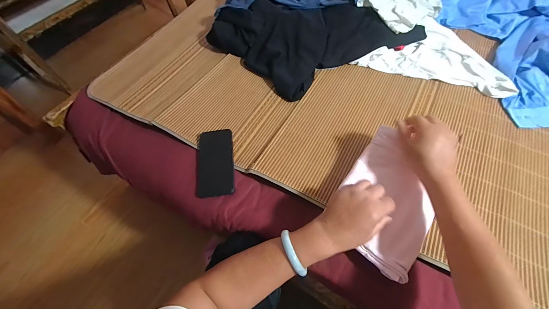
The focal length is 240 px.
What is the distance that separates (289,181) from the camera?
1.736ft

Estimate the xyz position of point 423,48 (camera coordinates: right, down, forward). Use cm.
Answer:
(45.5, -32.2, 73.6)

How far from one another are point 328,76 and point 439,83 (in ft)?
1.00

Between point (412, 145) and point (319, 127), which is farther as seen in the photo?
point (319, 127)

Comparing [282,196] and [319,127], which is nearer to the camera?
[282,196]

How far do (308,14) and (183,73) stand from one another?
0.43 m

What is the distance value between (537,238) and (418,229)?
0.24m

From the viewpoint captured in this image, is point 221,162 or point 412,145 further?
point 221,162

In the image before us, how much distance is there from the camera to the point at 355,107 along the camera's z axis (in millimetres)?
642

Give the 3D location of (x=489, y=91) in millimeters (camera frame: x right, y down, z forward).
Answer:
(569, -166, 640)

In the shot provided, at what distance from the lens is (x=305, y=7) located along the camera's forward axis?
79.9 centimetres

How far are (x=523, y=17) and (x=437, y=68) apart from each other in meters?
0.39

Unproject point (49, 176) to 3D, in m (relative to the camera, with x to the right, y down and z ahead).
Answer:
(-1.057, 0.103, 1.132)

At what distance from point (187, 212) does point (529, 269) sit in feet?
2.21

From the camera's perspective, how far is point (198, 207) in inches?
21.31

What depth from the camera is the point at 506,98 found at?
2.063 feet

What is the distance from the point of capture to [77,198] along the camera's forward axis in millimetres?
1082

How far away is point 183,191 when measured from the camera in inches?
22.06

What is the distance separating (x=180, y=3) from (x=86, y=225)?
1.53m

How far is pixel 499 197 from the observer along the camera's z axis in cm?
50.5

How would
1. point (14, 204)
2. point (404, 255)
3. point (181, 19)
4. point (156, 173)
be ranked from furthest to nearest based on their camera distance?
point (14, 204)
point (181, 19)
point (156, 173)
point (404, 255)

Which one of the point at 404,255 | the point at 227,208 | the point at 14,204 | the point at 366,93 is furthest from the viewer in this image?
the point at 14,204

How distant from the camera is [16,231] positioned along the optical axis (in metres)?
1.05
